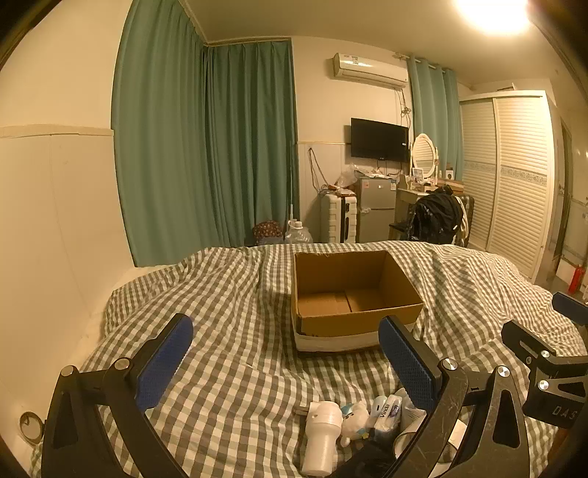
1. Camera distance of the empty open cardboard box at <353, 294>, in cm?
roughly 51.6 cm
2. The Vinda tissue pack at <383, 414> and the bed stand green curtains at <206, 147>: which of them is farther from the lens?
the bed stand green curtains
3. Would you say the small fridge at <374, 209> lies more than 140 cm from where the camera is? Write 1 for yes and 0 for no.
1
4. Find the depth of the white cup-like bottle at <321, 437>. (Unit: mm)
roughly 192 mm
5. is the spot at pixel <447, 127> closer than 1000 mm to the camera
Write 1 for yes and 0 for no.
0
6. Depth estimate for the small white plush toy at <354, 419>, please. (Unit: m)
roughly 0.215 m
